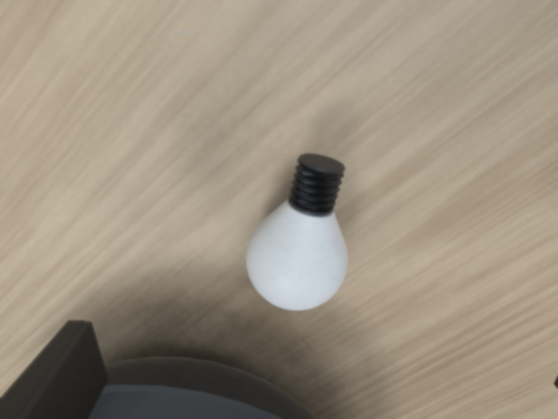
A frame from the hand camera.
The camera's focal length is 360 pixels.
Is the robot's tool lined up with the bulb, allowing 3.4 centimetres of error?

Yes.

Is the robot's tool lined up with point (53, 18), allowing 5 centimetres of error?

No.

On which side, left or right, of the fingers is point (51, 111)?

Left.

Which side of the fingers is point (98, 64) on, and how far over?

Left: 6.6 centimetres.

